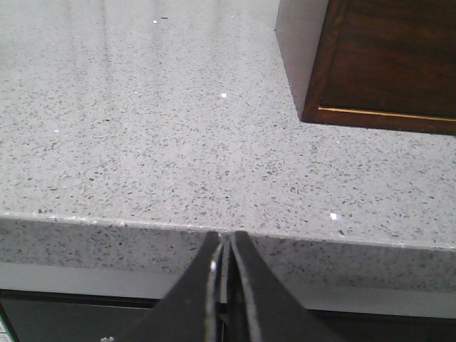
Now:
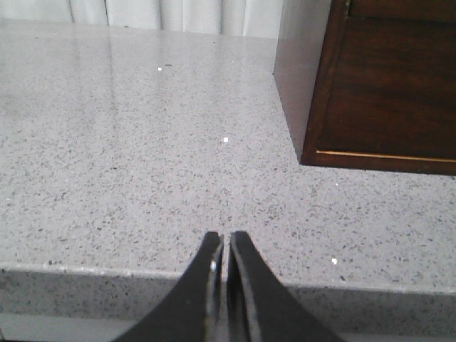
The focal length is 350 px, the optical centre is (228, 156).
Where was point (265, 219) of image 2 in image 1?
[263, 174]
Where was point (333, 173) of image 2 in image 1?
[334, 131]
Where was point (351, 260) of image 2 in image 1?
[350, 215]
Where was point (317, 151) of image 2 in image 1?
[319, 108]
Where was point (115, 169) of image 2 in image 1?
[107, 121]
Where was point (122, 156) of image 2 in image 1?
[115, 108]
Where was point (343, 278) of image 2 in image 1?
[341, 233]
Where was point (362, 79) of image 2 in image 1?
[371, 29]
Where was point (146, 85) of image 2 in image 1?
[140, 38]
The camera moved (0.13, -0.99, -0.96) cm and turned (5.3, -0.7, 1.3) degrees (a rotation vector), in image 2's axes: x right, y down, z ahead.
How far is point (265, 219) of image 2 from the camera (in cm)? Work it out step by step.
Match in image 1: (263, 174)
Lens distortion: small
With the camera's turn undone = (263, 174) rotated by (-5.3, 0.7, -1.3) degrees = (268, 206)
Disparity in y = 206 - 219 = -13 px
Pixels from centre = 206 - 156 = 50 px
Depth = (focal length * move down - pixels from centre * move ahead) / disparity = (350 * (-0.99) - 50 * (-0.96)) / (-13) = (-346.5 - (-48)) / (-13) = -298.5 / (-13) = 23.0 cm
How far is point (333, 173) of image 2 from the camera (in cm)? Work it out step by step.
Match in image 1: (334, 131)
Lens distortion: small
With the camera's turn undone = (334, 131) rotated by (-5.3, 0.7, -1.3) degrees = (338, 161)
Disparity in y = 161 - 173 = -12 px
Pixels from centre = 161 - 156 = 5 px
Depth = (focal length * move down - pixels from centre * move ahead) / disparity = (350 * (-0.99) - 5 * (-0.96)) / (-12) = (-346.5 - (-4.8)) / (-12) = -341.7 / (-12) = 28.5 cm
